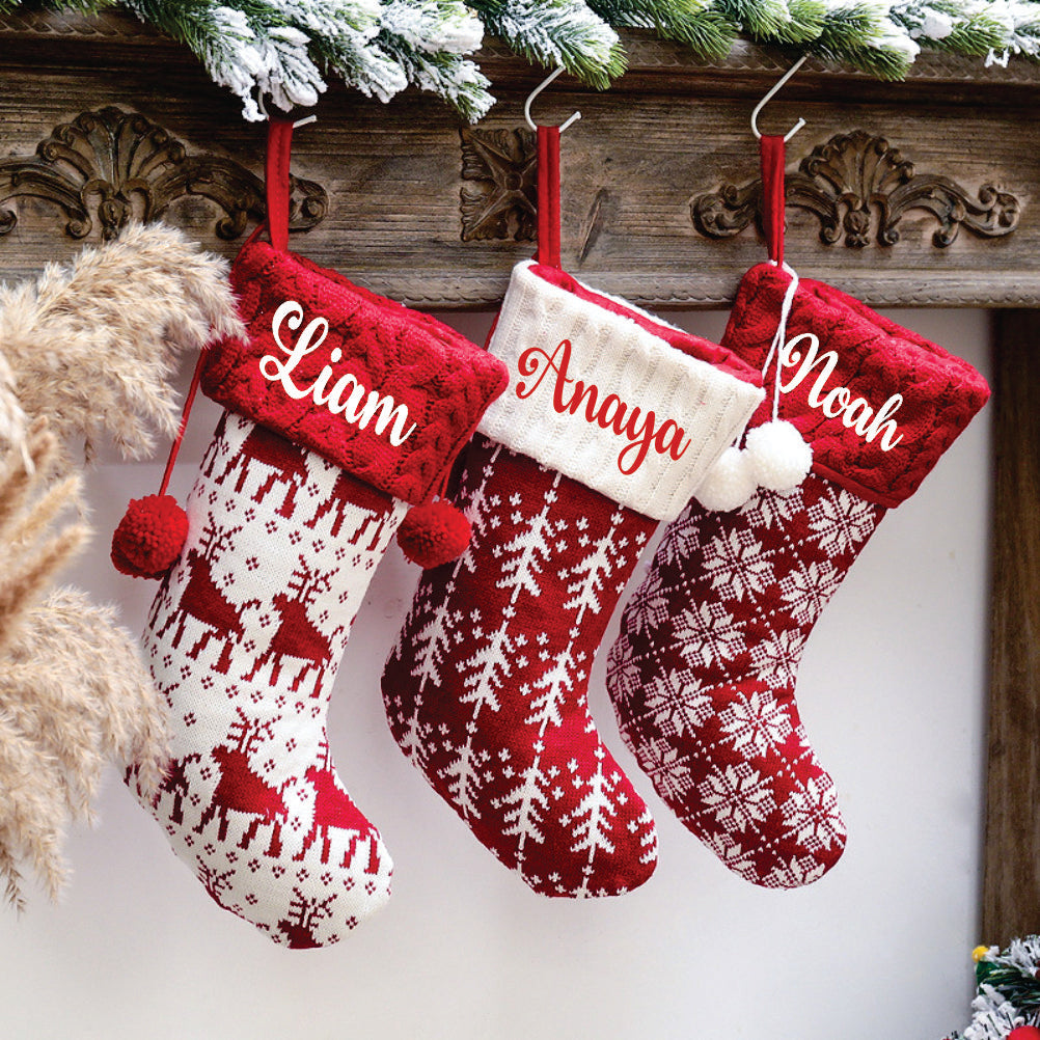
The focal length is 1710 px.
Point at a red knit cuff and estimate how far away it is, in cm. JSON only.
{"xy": [350, 373], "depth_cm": 105.5}
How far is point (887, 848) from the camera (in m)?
1.455
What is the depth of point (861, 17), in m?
1.137
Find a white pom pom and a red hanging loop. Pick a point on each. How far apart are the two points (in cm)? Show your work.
White pom pom: at (777, 456), depth ≈ 114.2 cm
Red hanging loop: at (548, 195), depth ≈ 112.2 cm
Difference in the image plane ≈ 23.0 cm
Depth difference = 114.2 - 112.2 = 2.0 cm
Total distance = √(difference in the image plane² + depth difference²) = √(23.0² + 2.0²) = 23.1 cm
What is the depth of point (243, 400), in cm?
105.2
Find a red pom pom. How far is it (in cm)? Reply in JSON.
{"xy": [149, 537], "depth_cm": 105.5}
